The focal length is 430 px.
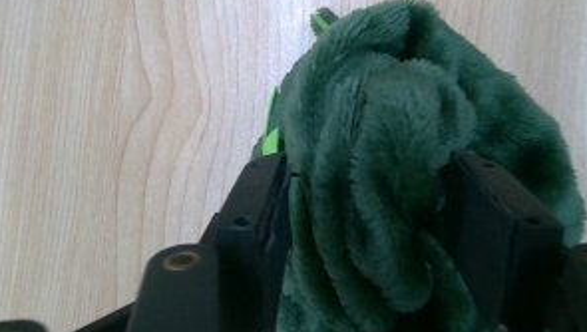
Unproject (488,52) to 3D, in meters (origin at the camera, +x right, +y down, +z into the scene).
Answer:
(0.084, -0.049, 0.180)

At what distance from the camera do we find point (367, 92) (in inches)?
3.67

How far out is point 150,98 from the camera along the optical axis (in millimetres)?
204

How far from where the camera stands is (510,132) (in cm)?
11.3

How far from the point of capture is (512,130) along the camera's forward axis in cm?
11.2

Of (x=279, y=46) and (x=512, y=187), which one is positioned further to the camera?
(x=279, y=46)

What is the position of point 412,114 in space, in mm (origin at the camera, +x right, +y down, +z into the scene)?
(25, -11, 89)

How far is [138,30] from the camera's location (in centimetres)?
20.4

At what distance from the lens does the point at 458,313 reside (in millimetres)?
93

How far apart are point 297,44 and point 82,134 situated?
4.30 inches

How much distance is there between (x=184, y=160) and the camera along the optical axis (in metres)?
0.20

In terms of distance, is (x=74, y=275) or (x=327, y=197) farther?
(x=74, y=275)

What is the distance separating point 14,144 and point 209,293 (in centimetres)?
19.7

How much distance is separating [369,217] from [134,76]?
0.477ft

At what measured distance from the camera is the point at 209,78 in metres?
0.20

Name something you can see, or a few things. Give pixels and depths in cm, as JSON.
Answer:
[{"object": "green plush cloth", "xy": [410, 183], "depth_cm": 9.2}]

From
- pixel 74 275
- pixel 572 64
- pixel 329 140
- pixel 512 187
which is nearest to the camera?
pixel 512 187
